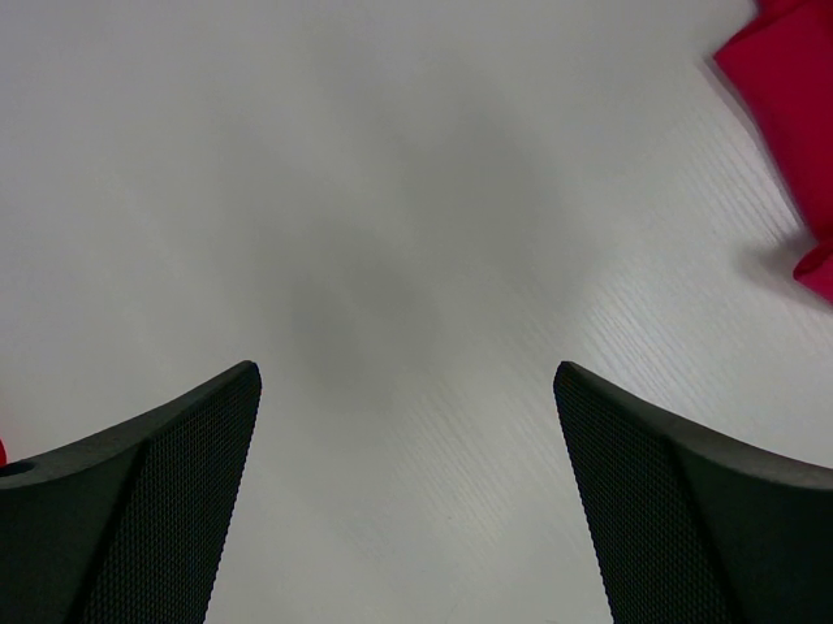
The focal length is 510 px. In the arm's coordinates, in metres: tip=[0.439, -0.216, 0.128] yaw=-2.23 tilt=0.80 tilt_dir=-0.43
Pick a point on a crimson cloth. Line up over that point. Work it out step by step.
Crimson cloth: at (776, 61)
Spot straight below the gripper: (459, 328)
Error right in the picture ≈ 0.129 m
Error up in the picture ≈ 0.113 m
Picture right, in the arm's axes = (cos(yaw), sin(yaw)) = (cos(-2.23), sin(-2.23)) = (-0.612, -0.790)
Picture up, in the arm's axes = (-sin(yaw), cos(yaw)) = (0.790, -0.612)
Move = error right × picture right + error up × picture up = 0.129 × (-0.612, -0.790) + 0.113 × (0.790, -0.612) = (0.010, -0.171) m
Goal = tip + move = (0.439, -0.216) + (0.010, -0.171) = (0.449, -0.387) m
Distance to move = √(0.010² + (-0.171)²) = 0.171 m
Lined up already (within 0.02 m)? 0.171 ≥ 0.02, so no
